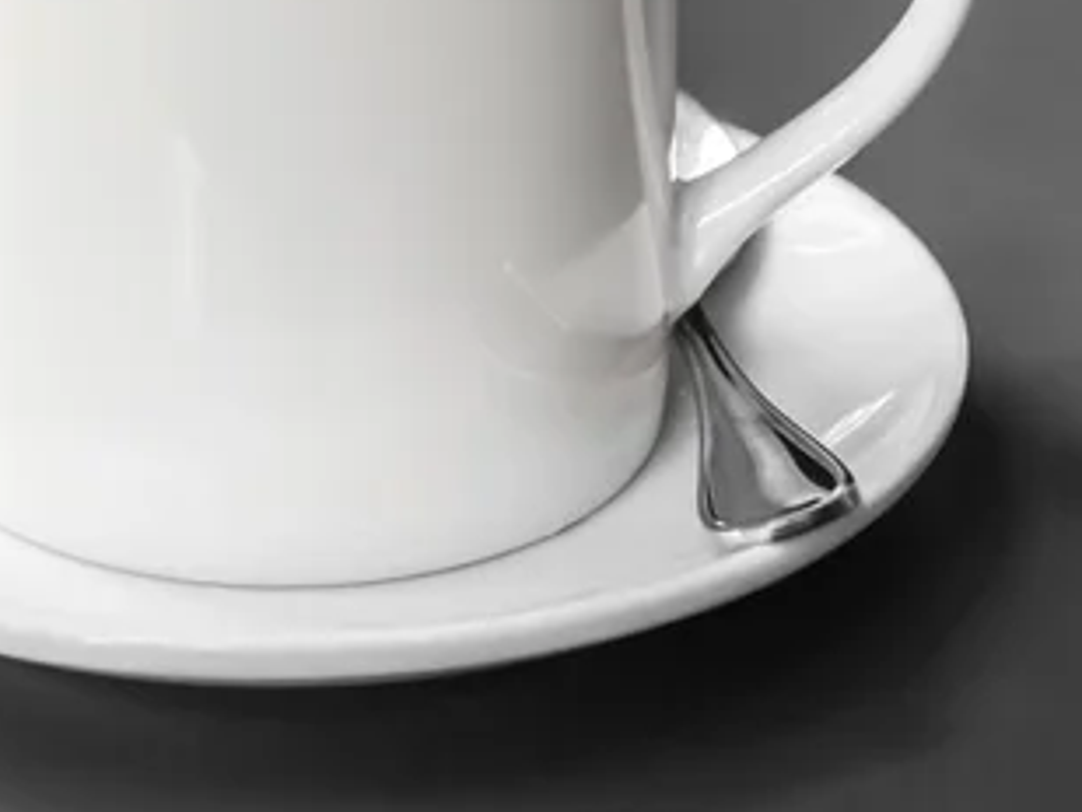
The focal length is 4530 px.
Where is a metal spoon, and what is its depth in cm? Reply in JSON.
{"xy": [754, 453], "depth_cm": 48.4}
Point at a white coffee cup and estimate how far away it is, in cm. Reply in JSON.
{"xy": [341, 152], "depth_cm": 46.3}
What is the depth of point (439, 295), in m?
0.470
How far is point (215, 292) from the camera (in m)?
0.468
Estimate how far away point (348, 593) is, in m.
0.476
